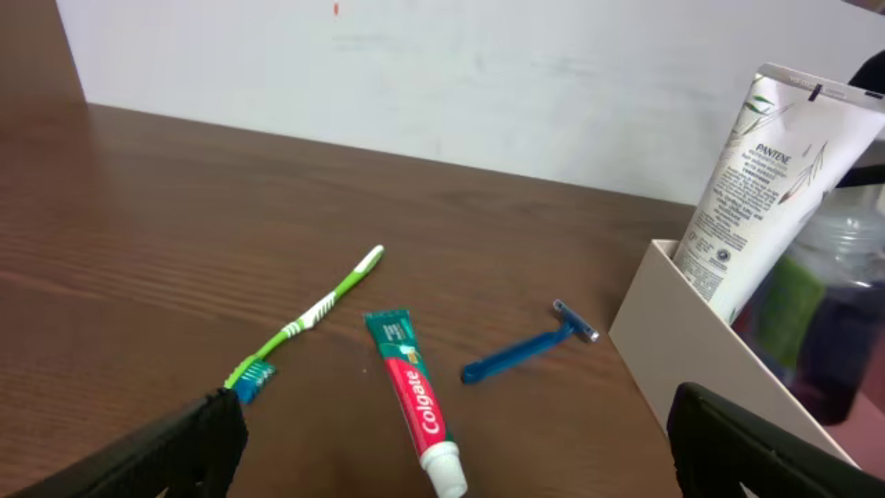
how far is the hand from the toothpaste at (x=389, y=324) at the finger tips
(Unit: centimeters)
Something like 23.3 cm.

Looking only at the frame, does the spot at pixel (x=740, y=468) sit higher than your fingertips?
No.

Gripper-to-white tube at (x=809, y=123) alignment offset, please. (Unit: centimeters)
19.0 cm right and 2.9 cm up.

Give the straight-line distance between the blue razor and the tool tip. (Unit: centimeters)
Something like 24.0 cm.

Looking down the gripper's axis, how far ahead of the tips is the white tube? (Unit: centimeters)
That'd be 16.8 cm.

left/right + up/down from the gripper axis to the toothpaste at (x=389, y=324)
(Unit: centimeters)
The alignment correction needed for the toothpaste at (x=389, y=324) in the gripper's own frame is 4.1 cm left and 11.8 cm down.

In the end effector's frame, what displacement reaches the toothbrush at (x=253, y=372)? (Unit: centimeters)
It's 11.9 cm left, 11.8 cm down and 14.4 cm forward.

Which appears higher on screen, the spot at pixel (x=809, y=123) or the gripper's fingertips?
In the photo, the spot at pixel (x=809, y=123) appears higher than the gripper's fingertips.

